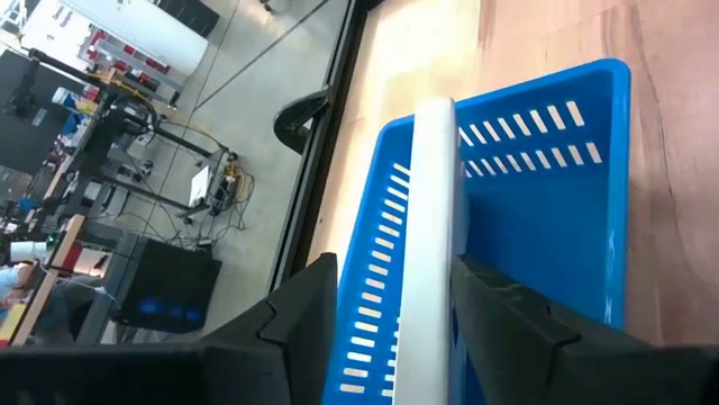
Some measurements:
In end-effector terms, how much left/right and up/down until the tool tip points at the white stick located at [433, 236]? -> Move 1.2cm to the right and 0.7cm up to align with the white stick located at [433, 236].
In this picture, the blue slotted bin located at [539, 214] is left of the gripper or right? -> Pretty sure it's right.
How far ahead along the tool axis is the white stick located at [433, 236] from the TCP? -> Roughly 0.9cm.
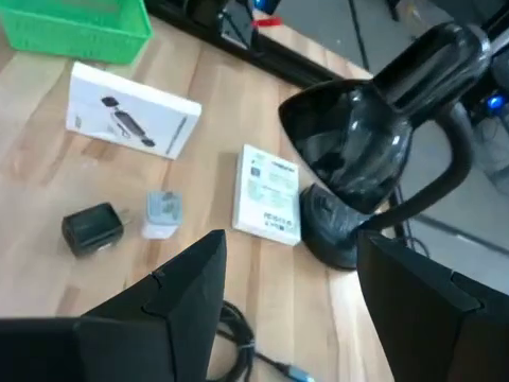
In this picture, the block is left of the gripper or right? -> Pretty sure it's left.
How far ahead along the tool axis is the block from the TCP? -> Roughly 16.0cm.
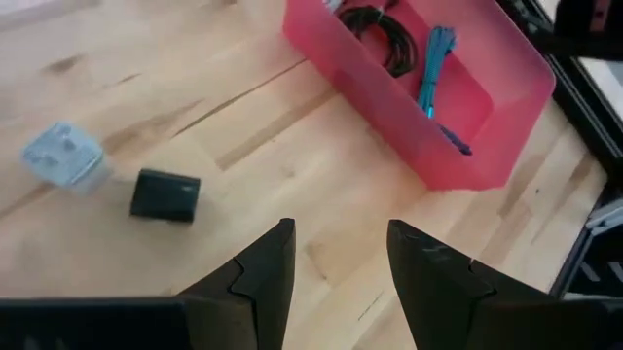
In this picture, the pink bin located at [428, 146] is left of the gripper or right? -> Pretty sure it's right.
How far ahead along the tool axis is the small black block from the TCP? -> Roughly 9.1cm.
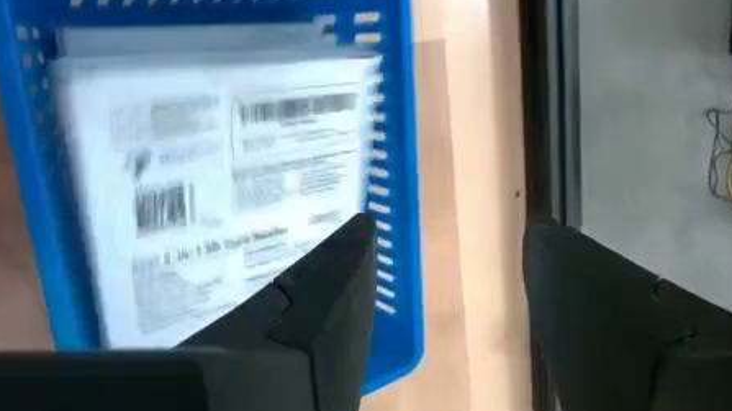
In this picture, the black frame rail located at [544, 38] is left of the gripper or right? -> Pretty sure it's right.
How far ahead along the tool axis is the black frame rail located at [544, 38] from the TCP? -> Roughly 18.9cm.
